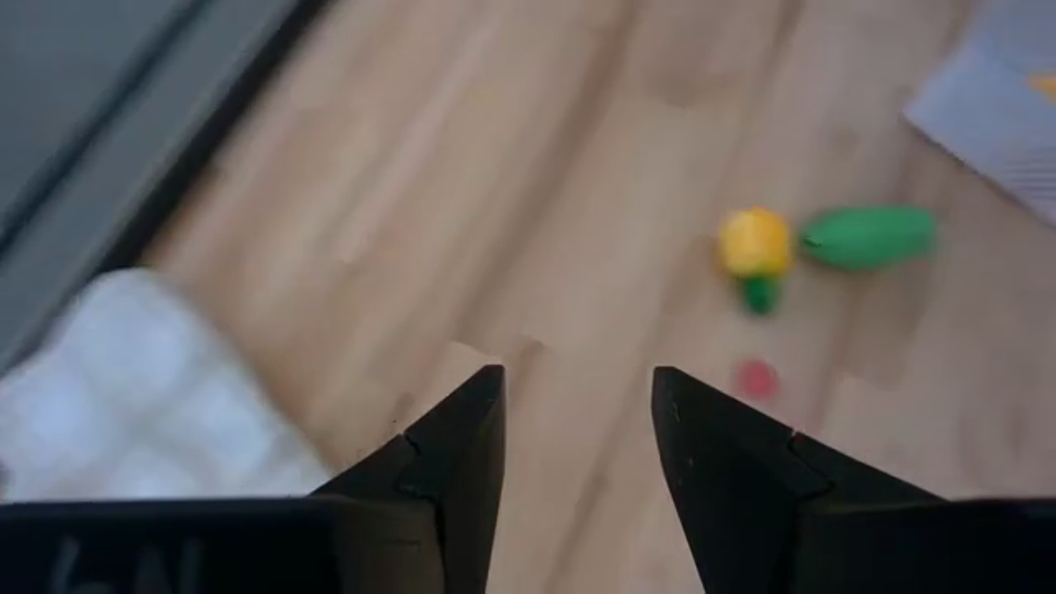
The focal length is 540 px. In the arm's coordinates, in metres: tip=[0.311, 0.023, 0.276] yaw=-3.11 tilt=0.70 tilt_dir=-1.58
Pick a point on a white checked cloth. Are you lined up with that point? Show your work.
White checked cloth: at (141, 418)
Spot straight below the gripper: (534, 470)
Gap right in the picture ≈ -0.253 m
Gap up in the picture ≈ 0.028 m
Picture right, in the arm's axes = (cos(yaw), sin(yaw)) = (cos(-3.11), sin(-3.11)) = (-1.000, -0.032)
Picture up, in the arm's axes = (-sin(yaw), cos(yaw)) = (0.032, -1.000)
Move = gap right · picture right + gap up · picture up = -0.253 · (-1.000, -0.032) + 0.028 · (0.032, -1.000) = (0.254, -0.020) m
Goal = tip + move = (0.311, 0.023) + (0.254, -0.020) = (0.565, 0.003) m
Length of the move = √(0.254² + (-0.020)²) = 0.255 m
Lined up (within 0.02 m)? 0.255 ≥ 0.02, so no
